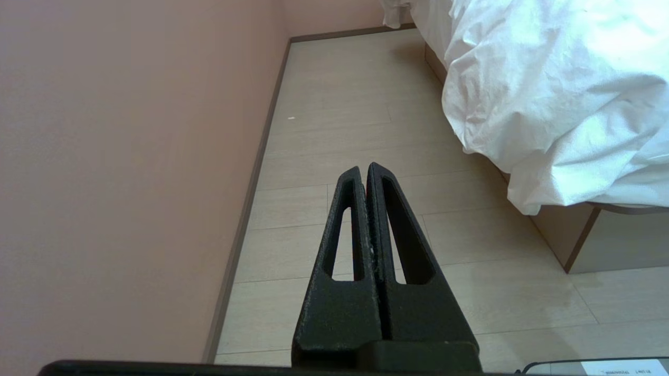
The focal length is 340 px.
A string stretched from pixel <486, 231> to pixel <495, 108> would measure 0.55 meters.
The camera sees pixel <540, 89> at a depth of 0.48 meters.
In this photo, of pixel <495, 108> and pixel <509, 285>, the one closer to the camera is pixel <495, 108>.
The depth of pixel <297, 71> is 2.08 meters.
